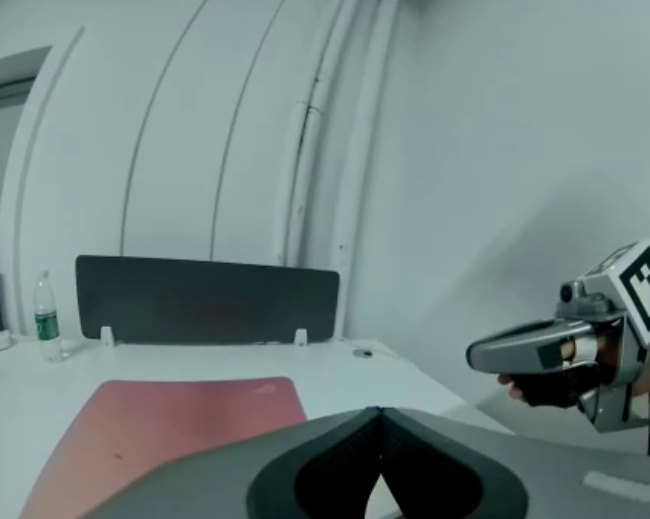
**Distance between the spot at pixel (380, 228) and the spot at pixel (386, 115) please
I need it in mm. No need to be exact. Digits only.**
501

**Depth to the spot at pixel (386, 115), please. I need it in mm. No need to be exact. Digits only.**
918

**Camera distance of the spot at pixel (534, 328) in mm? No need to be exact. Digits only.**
157

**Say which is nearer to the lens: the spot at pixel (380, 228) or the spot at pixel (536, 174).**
spot at pixel (536, 174)

